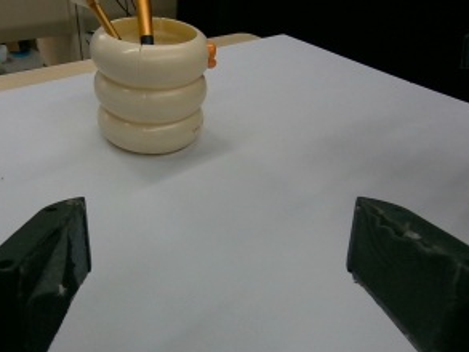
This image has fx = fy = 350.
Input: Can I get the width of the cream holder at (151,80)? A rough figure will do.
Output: Around 10 centimetres, I'd say.
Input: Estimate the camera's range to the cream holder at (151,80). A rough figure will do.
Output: The cream holder at (151,80) sits about 27 centimetres away.
